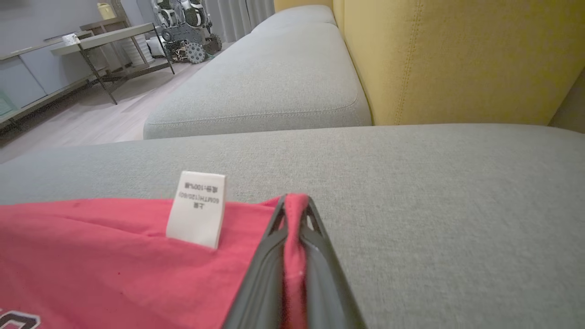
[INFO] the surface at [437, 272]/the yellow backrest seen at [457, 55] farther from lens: The yellow backrest seen at [457, 55]
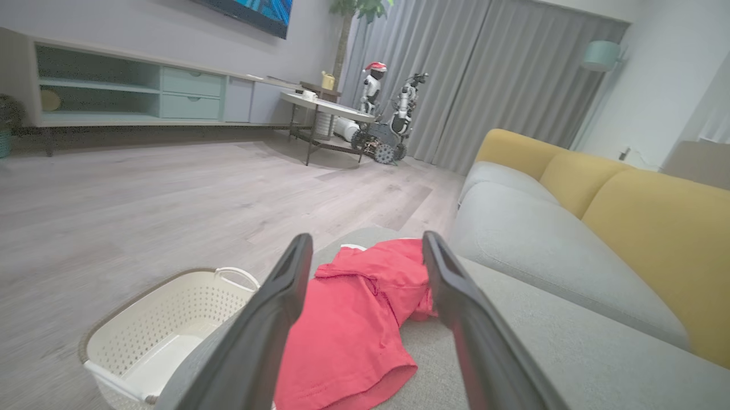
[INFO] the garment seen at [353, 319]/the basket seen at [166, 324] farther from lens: The basket
